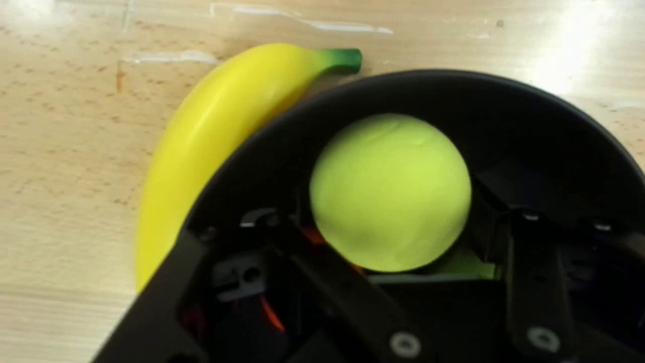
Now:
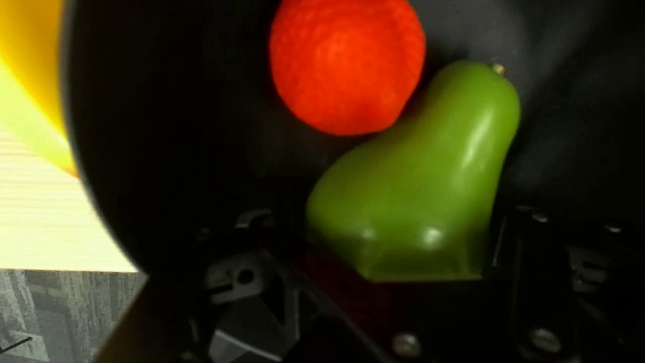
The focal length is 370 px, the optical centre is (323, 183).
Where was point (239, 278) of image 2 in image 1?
on the gripper
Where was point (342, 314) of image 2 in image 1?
on the gripper
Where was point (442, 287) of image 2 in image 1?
on the gripper
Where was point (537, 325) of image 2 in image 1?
on the gripper
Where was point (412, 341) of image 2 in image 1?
on the gripper
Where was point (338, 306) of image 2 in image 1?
on the gripper
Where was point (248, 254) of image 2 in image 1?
on the gripper
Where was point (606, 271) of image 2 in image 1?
on the gripper
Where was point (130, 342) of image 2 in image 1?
on the gripper
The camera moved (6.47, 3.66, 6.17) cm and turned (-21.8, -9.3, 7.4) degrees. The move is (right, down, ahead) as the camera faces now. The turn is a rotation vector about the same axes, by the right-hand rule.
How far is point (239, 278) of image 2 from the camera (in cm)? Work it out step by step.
Match in image 1: it moves with the camera, so can't triangulate
Estimated depth ≈ 10.5 cm
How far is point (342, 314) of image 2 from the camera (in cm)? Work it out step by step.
Match in image 1: it moves with the camera, so can't triangulate
Estimated depth ≈ 7.5 cm
